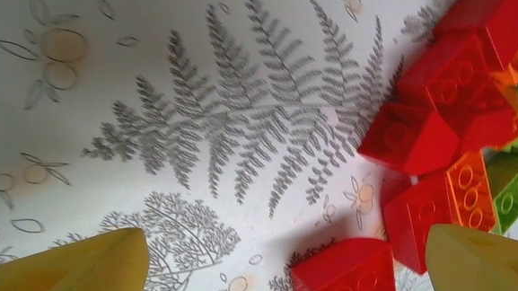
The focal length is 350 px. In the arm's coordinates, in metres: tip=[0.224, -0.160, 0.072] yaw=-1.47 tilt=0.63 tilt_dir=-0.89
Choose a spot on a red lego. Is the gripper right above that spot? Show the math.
Red lego: pixel (346, 281)
Spot straight below the gripper: (210, 182)
Error right in the image ≈ 0.055 m
Error up in the image ≈ -0.052 m
Image right, in the arm's axes = (cos(yaw), sin(yaw)) = (cos(-1.47), sin(-1.47)) = (0.101, -0.995)
Image up, in the arm's axes = (-sin(yaw), cos(yaw)) = (0.995, 0.101)
Move = error right × image right + error up × image up = 0.055 × (0.101, -0.995) + (-0.052) × (0.995, 0.101) = (-0.046, -0.060) m
New position = tip + move = (0.224, -0.160) + (-0.046, -0.060) = (0.178, -0.220) m
Distance to move = √((-0.046)² + (-0.060)²) = 0.076 m
Lined up (within 0.02 m)? 0.076 ≥ 0.02, so no
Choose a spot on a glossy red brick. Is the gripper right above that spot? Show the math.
Glossy red brick: pixel (494, 10)
Spot straight below the gripper: (210, 182)
Error right in the image ≈ 0.143 m
Error up in the image ≈ 0.075 m
Image right, in the arm's axes = (cos(yaw), sin(yaw)) = (cos(-1.47), sin(-1.47)) = (0.101, -0.995)
Image up, in the arm's axes = (-sin(yaw), cos(yaw)) = (0.995, 0.101)
Move = error right × image right + error up × image up = 0.143 × (0.101, -0.995) + 0.075 × (0.995, 0.101) = (0.089, -0.135) m
New position = tip + move = (0.224, -0.160) + (0.089, -0.135) = (0.313, -0.295) m
Distance to move = √(0.089² + (-0.135)²) = 0.162 m
Lined up (within 0.02 m)? 0.162 ≥ 0.02, so no
